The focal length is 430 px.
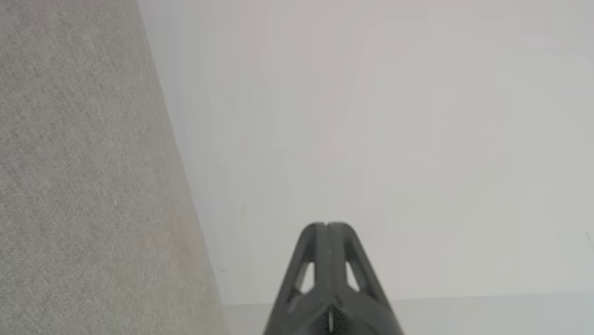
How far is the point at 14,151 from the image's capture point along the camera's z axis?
0.213 metres

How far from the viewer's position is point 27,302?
0.215 meters

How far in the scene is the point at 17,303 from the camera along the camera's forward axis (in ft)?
0.685

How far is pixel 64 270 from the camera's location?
244 mm

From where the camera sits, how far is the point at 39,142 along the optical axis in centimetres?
23.2

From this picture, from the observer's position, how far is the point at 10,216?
0.682 feet
